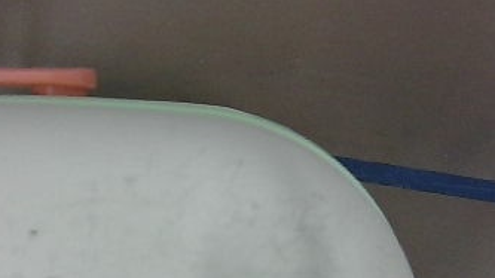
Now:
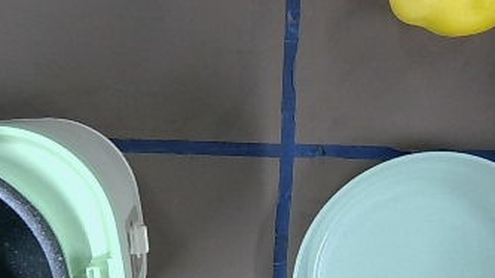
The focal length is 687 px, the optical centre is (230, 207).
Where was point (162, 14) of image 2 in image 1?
out of view
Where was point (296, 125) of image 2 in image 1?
out of view
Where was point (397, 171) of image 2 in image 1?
out of view
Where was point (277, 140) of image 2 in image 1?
out of view
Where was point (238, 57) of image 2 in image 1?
out of view
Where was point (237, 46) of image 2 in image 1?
out of view
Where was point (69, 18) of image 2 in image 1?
out of view
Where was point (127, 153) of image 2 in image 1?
hidden
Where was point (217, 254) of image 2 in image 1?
out of view
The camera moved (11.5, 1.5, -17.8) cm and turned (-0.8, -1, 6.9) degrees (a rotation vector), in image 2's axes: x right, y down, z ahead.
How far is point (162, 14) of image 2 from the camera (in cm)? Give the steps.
Match in image 1: out of view, so can't triangulate
Depth ≈ 48.6 cm
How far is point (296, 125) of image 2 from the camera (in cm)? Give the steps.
Match in image 1: out of view, so can't triangulate
Depth ≈ 50.1 cm
